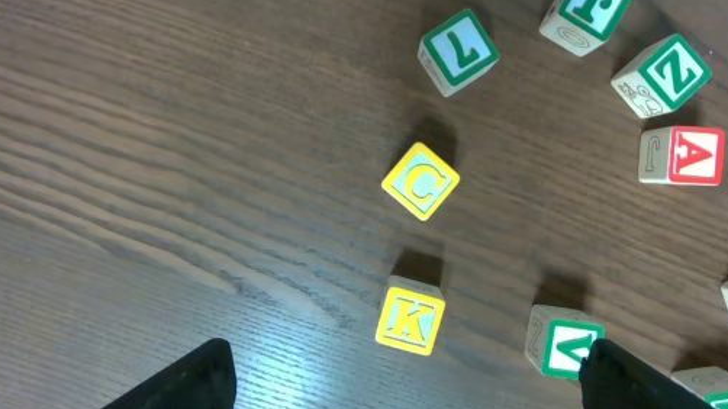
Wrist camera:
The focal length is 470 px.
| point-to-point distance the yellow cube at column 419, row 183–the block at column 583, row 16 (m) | 0.12 |
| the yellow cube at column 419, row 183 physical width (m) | 0.03 |
